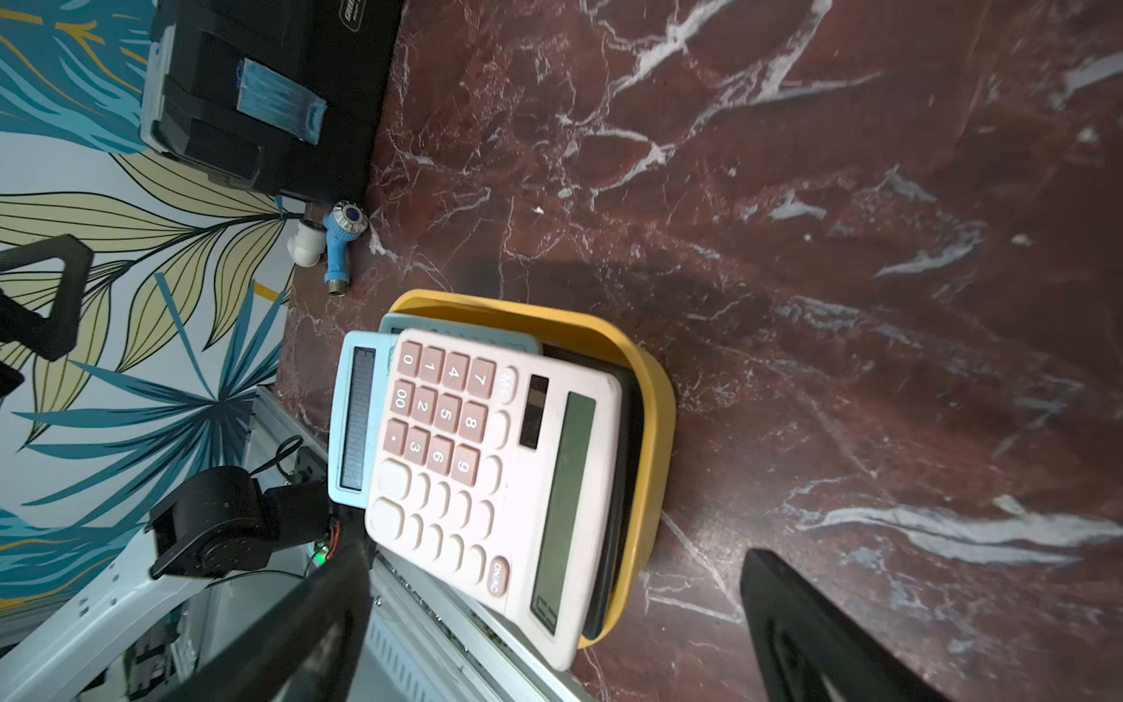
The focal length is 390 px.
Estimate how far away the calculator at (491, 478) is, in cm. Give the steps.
Physical size ≈ 11.8 cm
Edges: (467, 593), (518, 351)
Size in pixels = √((518 - 467)² + (593 - 351)²) = 247 px
Depth = focal length · physical size / size in pixels = 390 · 11.8 / 247 = 18.6 cm
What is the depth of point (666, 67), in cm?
26.2
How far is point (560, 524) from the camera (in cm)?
17.6
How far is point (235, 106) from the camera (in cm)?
37.4
